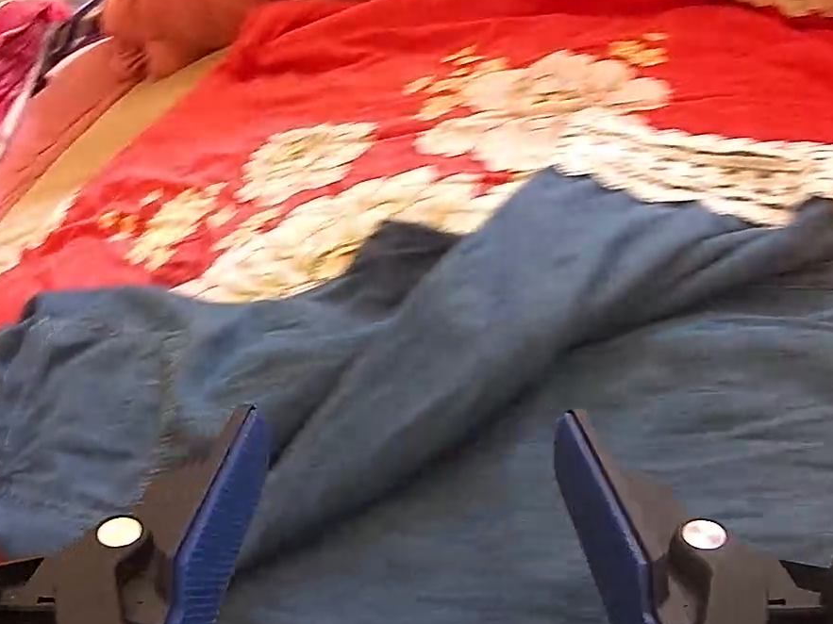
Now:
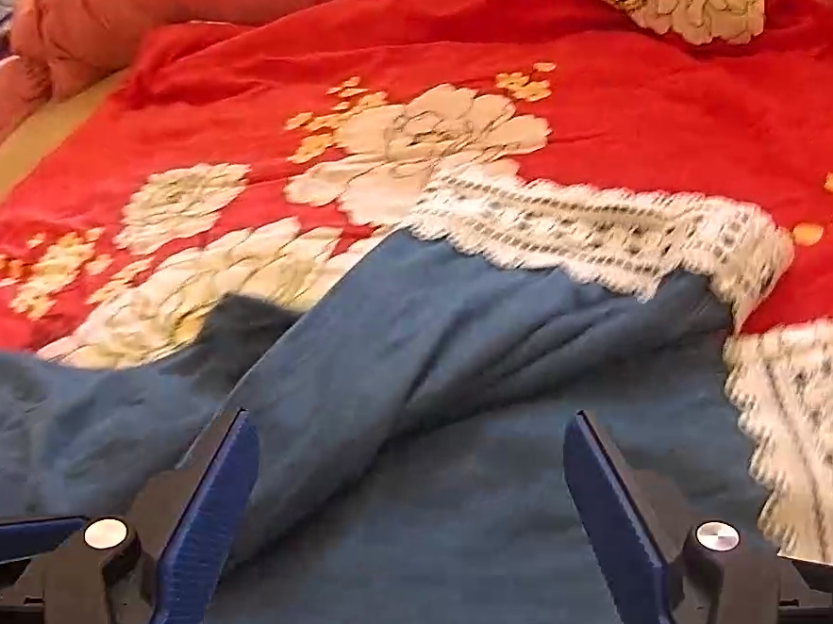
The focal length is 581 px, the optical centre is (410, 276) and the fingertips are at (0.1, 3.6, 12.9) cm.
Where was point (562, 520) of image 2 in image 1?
[730, 416]
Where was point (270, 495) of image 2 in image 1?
[454, 395]
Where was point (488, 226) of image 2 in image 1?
[627, 167]
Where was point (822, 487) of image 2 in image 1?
out of view
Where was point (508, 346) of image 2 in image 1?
[666, 262]
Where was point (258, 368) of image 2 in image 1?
[428, 282]
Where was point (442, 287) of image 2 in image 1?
[595, 215]
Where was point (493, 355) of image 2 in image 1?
[655, 270]
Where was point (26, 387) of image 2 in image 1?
[163, 318]
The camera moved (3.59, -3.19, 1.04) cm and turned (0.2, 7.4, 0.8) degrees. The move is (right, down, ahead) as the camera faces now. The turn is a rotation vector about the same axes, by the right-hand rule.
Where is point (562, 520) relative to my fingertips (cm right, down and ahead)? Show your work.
Same point in image 1: (730, 416)
Lens distortion: significant, but it mostly cancels in the depth
Corrected for the turn = (730, 416) rotated by (-0.2, -7.4, -0.8) degrees = (640, 406)
Parallax in y = 406 - 520 = -114 px
Pixels from centre = 406 - 276 = 130 px
Depth = (focal length * move down - pixels from centre * move ahead) / parallax = (581 * (-3.19) - 130 * 1.04) / (-114) = (-1853.39 - 135.2) / (-114) = -1988.59 / (-114) = 17.4 cm
Right of the camera ≈ 5.0 cm
Down from the camera ≈ 8.0 cm
From the fingertips = (right, down, depth) - fingertips = (5.0, 8.0, 17.4) - (0.1, 3.6, 12.9) = (4.9, 4.4, 4.5) cm
Between the fingers? no
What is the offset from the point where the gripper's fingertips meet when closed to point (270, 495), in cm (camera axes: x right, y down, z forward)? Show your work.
Same point in image 1: (454, 395)
Lens distortion: too large to triangulate
Depth by eye ≈ 17.8 cm
Right of the camera ≈ -4.6 cm
Down from the camera ≈ 7.2 cm
From the fingertips = (right, down, depth) - fingertips = (-4.6, 7.2, 17.8) - (0.1, 3.6, 12.9) = (-4.7, 3.6, 4.9) cm
Between the fingers? no
